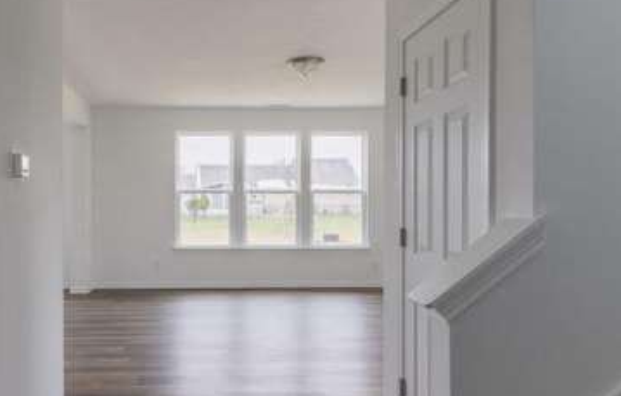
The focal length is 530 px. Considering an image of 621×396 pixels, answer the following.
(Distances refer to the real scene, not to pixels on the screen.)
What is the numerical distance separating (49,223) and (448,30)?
196 centimetres

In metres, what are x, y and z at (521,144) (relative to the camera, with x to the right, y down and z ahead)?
(0.63, -0.17, 1.76)

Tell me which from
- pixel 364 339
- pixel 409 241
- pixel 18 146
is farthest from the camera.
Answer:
pixel 364 339

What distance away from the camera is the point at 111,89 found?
19.5 feet

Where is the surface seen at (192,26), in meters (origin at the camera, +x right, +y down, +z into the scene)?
(-0.92, -1.33, 3.97)

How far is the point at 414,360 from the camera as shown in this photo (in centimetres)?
258

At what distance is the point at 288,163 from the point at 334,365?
13.2 ft

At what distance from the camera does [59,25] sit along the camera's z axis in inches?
98.1

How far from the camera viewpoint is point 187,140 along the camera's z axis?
7.39 m

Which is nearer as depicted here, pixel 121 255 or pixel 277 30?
pixel 277 30

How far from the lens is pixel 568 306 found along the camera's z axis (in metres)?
1.73

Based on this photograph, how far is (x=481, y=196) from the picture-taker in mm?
2024

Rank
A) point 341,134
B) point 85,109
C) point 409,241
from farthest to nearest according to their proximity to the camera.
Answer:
point 341,134 > point 85,109 > point 409,241

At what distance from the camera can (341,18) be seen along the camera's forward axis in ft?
13.1

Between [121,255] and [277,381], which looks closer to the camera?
[277,381]

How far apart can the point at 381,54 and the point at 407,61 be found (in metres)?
2.44

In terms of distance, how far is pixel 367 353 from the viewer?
456 cm

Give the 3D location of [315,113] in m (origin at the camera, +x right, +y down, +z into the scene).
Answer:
(0.03, -1.22, 7.73)

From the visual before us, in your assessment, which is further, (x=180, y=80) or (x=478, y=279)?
(x=180, y=80)

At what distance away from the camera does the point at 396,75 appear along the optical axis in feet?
9.19

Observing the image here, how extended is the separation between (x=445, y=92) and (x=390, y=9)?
0.81 meters

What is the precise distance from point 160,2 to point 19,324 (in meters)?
2.37

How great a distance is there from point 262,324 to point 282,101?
120 inches
